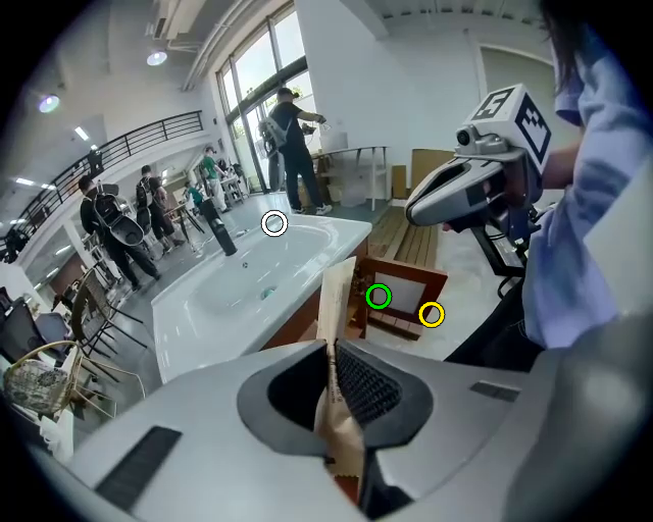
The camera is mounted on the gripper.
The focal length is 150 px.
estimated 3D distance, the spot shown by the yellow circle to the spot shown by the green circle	69cm
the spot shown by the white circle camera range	58cm
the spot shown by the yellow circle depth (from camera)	94cm
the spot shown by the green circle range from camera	58cm
